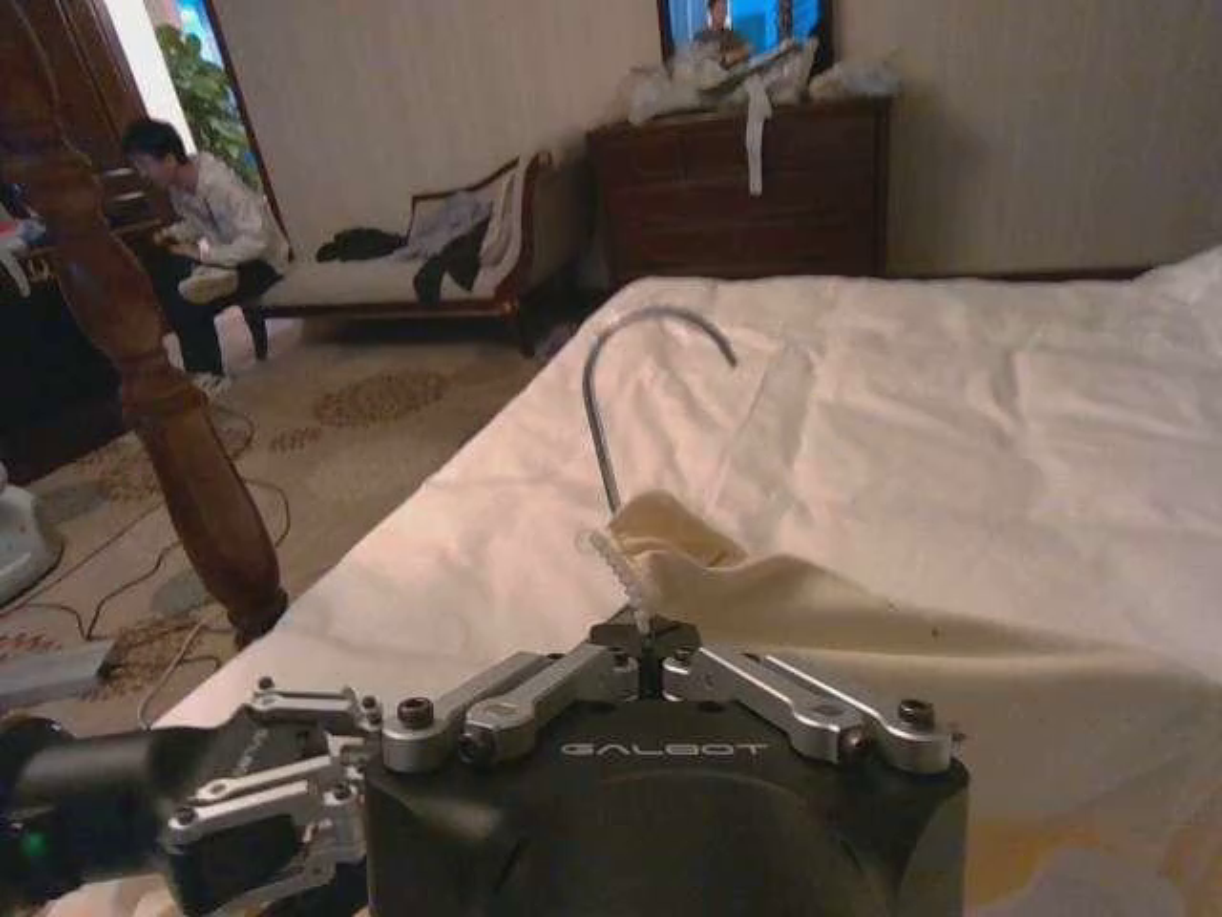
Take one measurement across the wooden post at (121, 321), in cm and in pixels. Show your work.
Real size ≈ 8.0 cm
Edge pixels: (90, 337), (158, 305)
Apparent size = sqrt((158 - 90)^2 + (337 - 305)^2) = 75 px
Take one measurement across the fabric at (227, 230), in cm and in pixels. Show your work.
Real size ≈ 37.6 cm
Edge pixels: (207, 257), (256, 193)
Apparent size = sqrt((256 - 207)^2 + (257 - 193)^2) = 81 px
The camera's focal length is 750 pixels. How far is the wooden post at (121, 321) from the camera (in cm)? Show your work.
Depth = focal length * real size / apparent size = 750 * 8.0 / 75 = 80.0 cm
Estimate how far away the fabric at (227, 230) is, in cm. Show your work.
Depth = focal length * real size / apparent size = 750 * 37.6 / 81 = 348.1 cm
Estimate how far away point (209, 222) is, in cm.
348.7
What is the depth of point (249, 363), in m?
3.895
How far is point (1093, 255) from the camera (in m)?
3.133
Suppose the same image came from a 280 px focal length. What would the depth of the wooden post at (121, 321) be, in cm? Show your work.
Depth = focal length * real size / apparent size = 280 * 8.0 / 75 = 29.9 cm
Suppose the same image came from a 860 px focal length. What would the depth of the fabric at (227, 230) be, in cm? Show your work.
Depth = focal length * real size / apparent size = 860 * 37.6 / 81 = 399.2 cm
